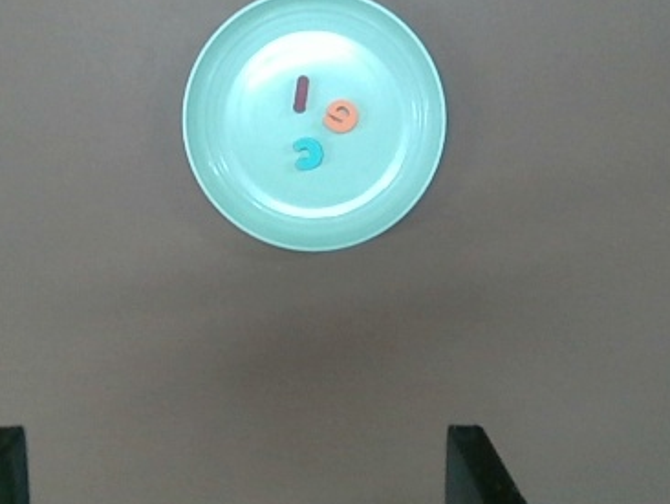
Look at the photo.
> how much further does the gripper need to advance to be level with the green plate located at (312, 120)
39.3cm.
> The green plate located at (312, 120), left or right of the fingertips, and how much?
Right by 3.1cm.
